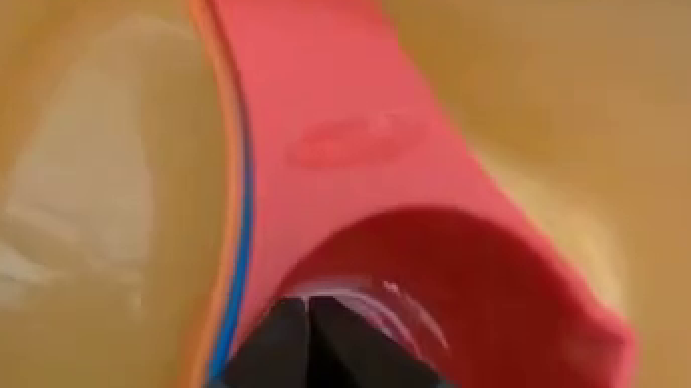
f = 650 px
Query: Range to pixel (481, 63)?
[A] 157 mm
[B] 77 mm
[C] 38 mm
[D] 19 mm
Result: [A]
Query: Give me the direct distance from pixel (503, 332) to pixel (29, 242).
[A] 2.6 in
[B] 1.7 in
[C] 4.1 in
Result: [C]
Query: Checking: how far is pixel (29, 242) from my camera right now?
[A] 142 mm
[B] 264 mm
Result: [A]
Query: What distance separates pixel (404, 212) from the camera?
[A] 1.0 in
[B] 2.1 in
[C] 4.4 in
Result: [C]
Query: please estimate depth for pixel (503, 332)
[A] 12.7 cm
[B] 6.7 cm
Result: [A]
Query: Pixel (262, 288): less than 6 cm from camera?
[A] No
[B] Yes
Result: [A]
